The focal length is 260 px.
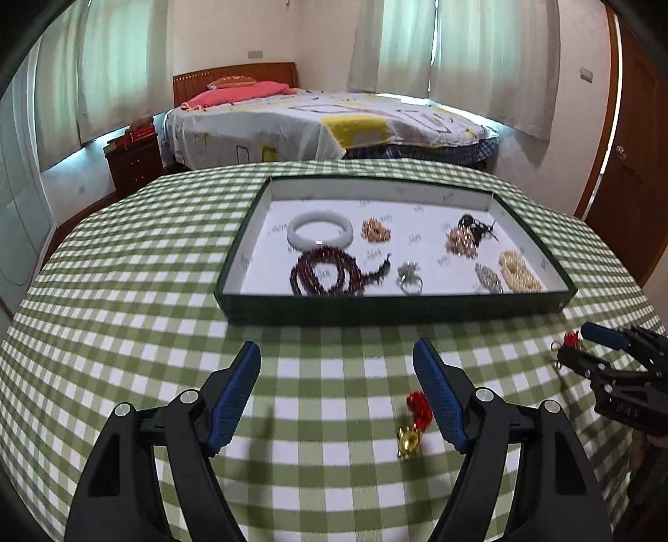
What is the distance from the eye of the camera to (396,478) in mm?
108

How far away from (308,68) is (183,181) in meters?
2.60

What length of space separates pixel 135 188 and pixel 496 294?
7.393 feet

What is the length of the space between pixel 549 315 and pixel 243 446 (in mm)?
291

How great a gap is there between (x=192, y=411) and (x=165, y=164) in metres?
2.42

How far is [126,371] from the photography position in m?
0.14

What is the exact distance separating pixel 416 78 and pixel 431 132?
3.499 feet

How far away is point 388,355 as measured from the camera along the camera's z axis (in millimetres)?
170

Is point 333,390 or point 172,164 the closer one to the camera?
point 333,390

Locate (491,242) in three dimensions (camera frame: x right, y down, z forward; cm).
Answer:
(19.4, -4.7, 28.0)

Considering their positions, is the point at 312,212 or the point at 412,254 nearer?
the point at 412,254

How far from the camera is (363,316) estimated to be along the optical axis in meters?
0.18

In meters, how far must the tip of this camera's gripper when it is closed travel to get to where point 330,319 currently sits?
0.05

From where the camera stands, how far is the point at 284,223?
0.28m

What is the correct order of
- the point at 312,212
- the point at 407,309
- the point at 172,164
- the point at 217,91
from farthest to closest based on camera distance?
the point at 172,164
the point at 217,91
the point at 312,212
the point at 407,309

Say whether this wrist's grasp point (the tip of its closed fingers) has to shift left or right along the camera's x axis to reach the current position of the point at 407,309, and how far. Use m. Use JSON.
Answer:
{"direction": "right", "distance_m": 0.049}

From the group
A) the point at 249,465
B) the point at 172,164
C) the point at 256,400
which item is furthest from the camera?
the point at 172,164

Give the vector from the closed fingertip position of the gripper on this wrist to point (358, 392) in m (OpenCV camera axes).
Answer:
(0.013, 0.037, 0.020)

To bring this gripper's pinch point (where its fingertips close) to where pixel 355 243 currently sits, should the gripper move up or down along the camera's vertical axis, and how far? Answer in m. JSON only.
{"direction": "up", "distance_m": 0.071}

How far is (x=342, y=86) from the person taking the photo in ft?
6.22

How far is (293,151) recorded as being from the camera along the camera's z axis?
23.60 inches

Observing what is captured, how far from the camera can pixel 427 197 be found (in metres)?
0.33

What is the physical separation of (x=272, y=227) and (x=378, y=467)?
249mm

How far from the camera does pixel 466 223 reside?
0.28 m

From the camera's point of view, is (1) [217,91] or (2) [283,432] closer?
(2) [283,432]

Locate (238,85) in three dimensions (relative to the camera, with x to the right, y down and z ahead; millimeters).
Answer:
(-819, -1605, 1550)

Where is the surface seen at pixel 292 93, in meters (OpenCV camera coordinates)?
(-0.401, -1.638, 1.797)
